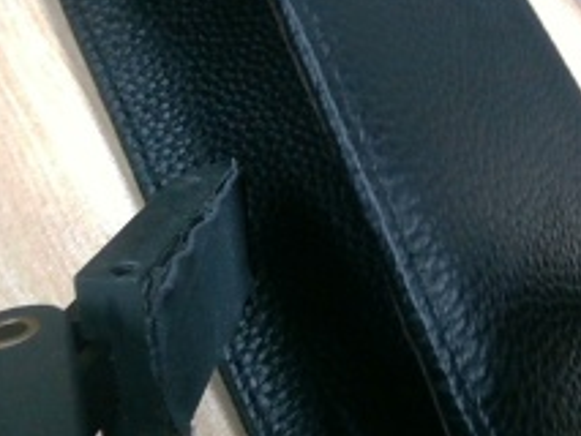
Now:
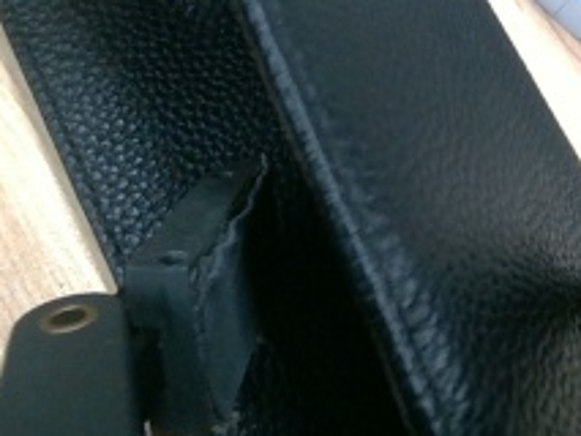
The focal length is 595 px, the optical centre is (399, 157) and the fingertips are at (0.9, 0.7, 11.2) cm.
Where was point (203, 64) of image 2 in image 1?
[243, 29]
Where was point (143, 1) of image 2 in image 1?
out of view
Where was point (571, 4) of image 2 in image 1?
out of view
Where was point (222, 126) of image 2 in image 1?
[262, 88]
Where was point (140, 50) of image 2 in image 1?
[184, 15]
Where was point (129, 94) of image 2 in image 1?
[174, 55]
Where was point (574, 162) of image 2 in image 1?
out of view
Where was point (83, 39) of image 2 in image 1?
[130, 3]
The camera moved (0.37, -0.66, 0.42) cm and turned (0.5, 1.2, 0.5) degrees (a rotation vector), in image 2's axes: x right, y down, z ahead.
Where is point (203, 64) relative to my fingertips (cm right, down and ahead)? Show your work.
Match in image 1: (243, 29)
Lens distortion: small
Corrected for the turn = (243, 29) rotated by (-0.5, -1.2, -0.5) degrees = (229, 35)
Disparity in y = 35 - 64 = -29 px
Pixels from centre = 35 - 157 = -122 px
Depth = (focal length × move down - pixels from centre × move ahead) / disparity = (595 × (-0.66) - (-122) × 0.42) / (-29) = (-392.7 - (-51.24)) / (-29) = -341.46 / (-29) = 11.8 cm
Right of the camera = (x - centre x) × depth / focal length = (203 - 399) × 11.8 / 595 = -3.9 cm
Down from the camera = (y - centre y) × depth / focal length = (64 - 157) × 11.8 / 595 = -1.8 cm
Offset = (right, down, depth) - fingertips = (-3.9, -1.8, 11.8) - (0.9, 0.7, 11.2) = (-4.8, -2.5, 0.6) cm
Would the fingertips close on that exact spot? no
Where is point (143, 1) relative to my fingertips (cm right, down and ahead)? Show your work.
Match in image 1: out of view, so can't triangulate
Estimated depth ≈ 12.5 cm
Right of the camera = (x - centre x) × depth / focal length = (143 - 399) × 12.5 / 595 = -5.4 cm
Down from the camera = (y - centre y) × depth / focal length = (1 - 157) × 12.5 / 595 = -3.3 cm
Offset = (right, down, depth) - fingertips = (-5.4, -3.3, 12.5) - (0.9, 0.7, 11.2) = (-6.3, -4.0, 1.3) cm
Would the fingertips close on that exact spot? no
